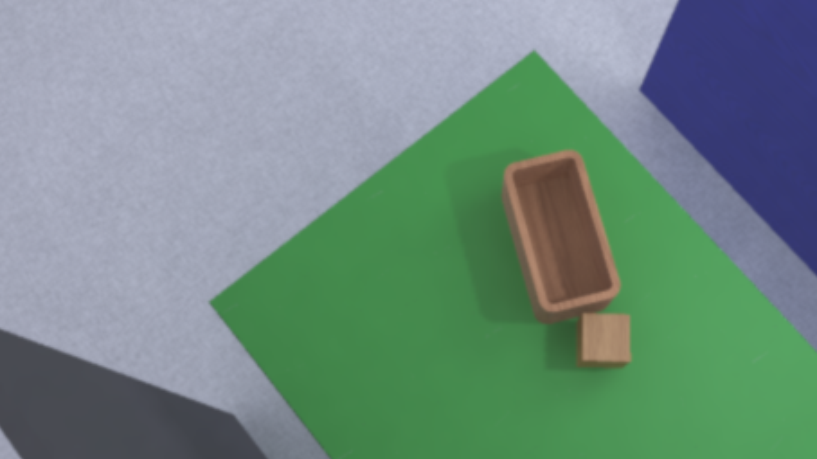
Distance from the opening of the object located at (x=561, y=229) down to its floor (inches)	2.8 inches
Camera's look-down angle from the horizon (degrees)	74 degrees
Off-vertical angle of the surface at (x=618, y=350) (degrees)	90 degrees
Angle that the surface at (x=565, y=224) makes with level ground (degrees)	0 degrees
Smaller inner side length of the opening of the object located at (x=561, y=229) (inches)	3.0 inches
